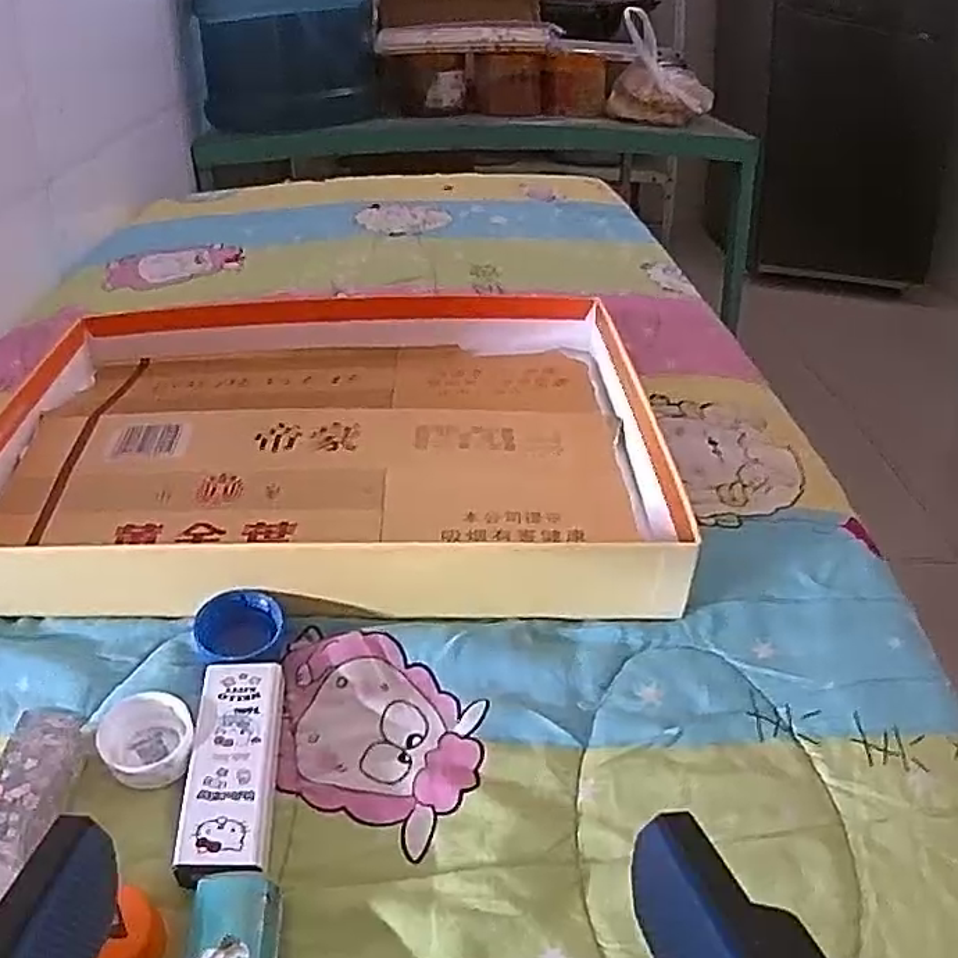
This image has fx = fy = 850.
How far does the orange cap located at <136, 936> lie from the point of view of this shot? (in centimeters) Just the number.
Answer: 19.8
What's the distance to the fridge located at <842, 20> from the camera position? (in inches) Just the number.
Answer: 58.7
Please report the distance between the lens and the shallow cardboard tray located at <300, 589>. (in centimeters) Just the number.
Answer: 29.2
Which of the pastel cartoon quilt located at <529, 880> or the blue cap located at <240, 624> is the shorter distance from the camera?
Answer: pastel cartoon quilt
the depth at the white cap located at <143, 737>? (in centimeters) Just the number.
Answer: 25.7
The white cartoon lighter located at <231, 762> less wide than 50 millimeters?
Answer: yes
